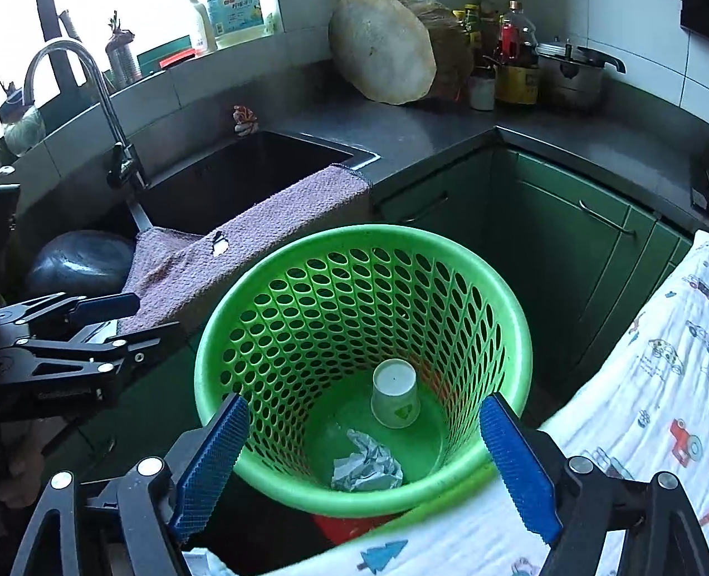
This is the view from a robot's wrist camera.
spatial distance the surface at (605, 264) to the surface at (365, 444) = 60.7cm.
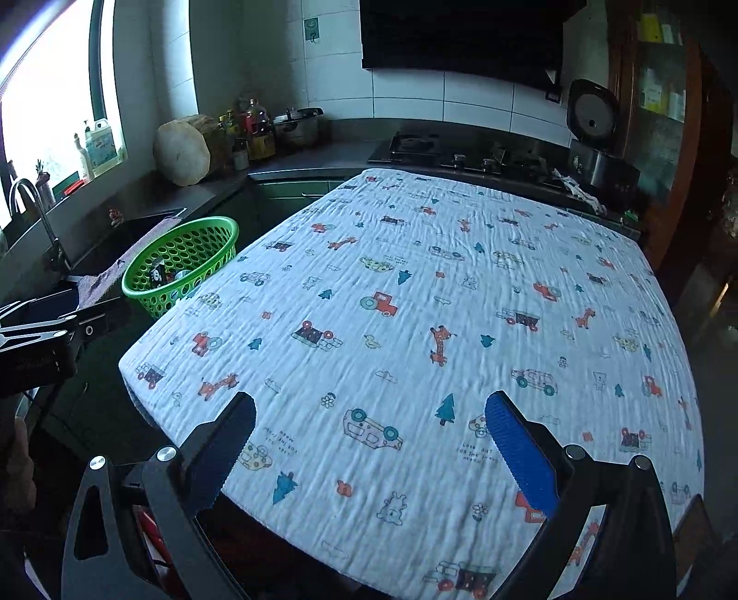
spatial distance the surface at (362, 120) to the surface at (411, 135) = 30.5cm.
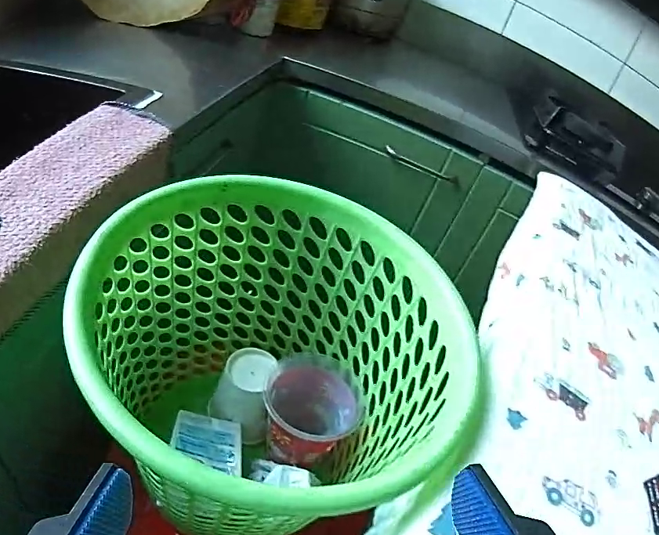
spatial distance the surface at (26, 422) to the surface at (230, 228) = 25.4cm.
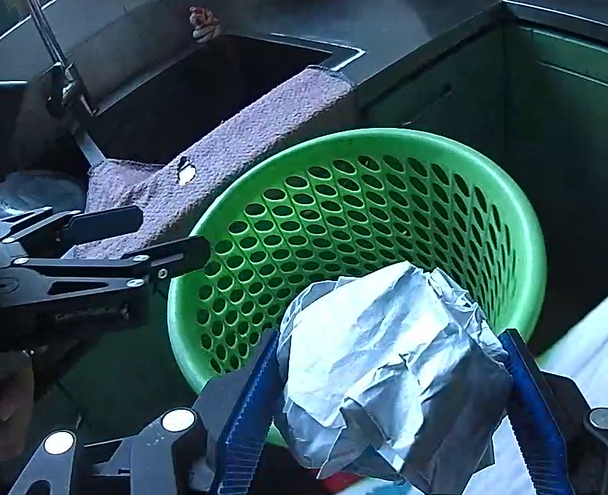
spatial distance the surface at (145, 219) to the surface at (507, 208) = 34.6cm.
